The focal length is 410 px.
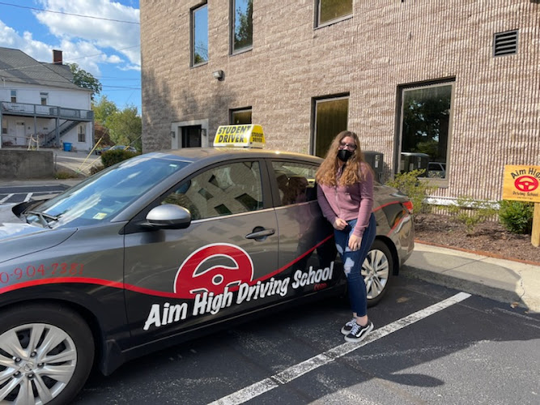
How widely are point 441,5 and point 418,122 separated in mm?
2220

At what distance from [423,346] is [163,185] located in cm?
241

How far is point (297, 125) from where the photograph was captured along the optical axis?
425 inches

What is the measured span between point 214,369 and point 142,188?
4.52 ft

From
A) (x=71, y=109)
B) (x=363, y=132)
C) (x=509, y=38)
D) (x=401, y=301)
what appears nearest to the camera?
(x=401, y=301)

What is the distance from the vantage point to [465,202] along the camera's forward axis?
7297mm

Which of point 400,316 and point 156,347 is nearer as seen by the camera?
point 156,347

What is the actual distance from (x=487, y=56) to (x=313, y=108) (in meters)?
4.26

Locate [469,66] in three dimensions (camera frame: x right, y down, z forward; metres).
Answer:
(3.64, -2.49, 7.47)

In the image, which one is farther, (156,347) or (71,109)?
(71,109)

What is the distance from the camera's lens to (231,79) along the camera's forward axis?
1282cm

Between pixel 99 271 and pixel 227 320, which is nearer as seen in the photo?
pixel 99 271

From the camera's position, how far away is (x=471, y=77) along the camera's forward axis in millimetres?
7445

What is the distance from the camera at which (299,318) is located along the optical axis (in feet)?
12.5

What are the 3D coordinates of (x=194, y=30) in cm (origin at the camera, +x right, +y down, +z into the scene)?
(-269, -614, 1460)

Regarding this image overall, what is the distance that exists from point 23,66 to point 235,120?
4337 cm

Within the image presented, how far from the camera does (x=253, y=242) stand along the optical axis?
10.1ft

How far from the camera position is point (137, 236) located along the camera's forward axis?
2582 millimetres

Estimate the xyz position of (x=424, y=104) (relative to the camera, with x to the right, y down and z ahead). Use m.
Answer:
(3.14, -2.00, 8.30)

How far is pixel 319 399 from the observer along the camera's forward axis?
257cm

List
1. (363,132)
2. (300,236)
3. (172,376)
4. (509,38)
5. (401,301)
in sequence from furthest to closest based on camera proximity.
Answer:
1. (363,132)
2. (509,38)
3. (401,301)
4. (300,236)
5. (172,376)

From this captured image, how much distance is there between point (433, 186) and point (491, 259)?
2.25 m

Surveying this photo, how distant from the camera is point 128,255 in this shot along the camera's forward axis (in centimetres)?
252
